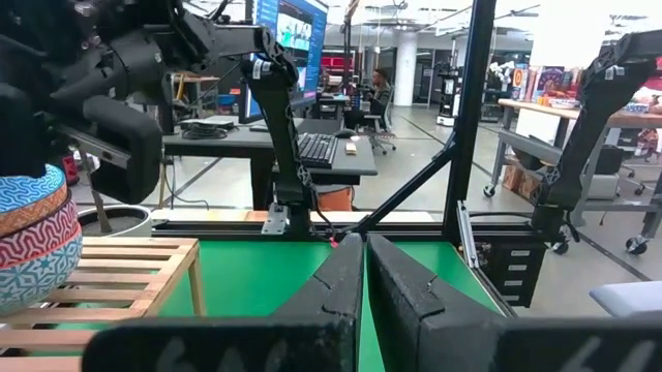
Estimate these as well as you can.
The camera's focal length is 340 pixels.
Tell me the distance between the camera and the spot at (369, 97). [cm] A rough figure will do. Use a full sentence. From where the picture was taken, the spot at (369, 97) is about 495 cm away.
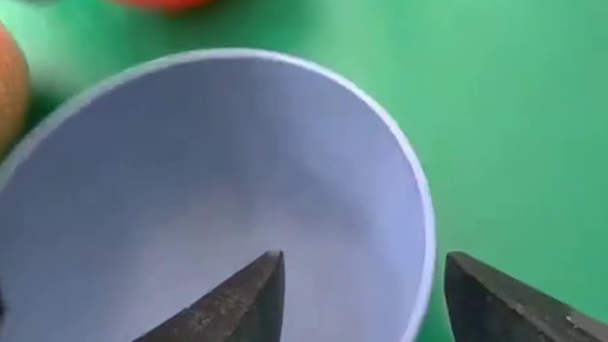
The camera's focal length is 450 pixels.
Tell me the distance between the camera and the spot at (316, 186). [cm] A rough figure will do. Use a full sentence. From where the picture was taken, the spot at (316, 186) is about 18 cm away.
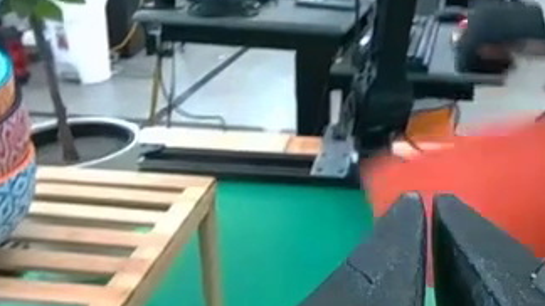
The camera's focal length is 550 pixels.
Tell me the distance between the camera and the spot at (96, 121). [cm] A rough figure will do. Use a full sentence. From where the picture was taken, the spot at (96, 121) is about 65 cm away.
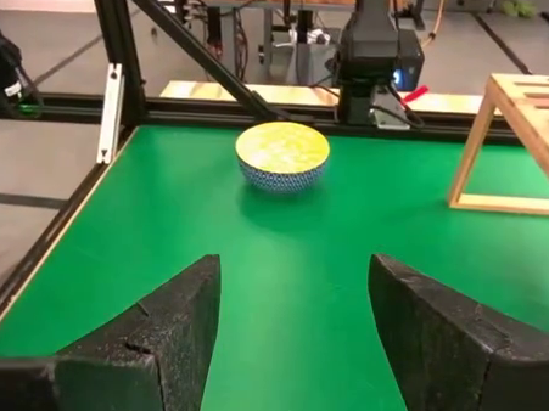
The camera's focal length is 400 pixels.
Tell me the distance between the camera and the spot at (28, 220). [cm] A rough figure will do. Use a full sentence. From where the picture was taken, the spot at (28, 220) is about 180 cm away.
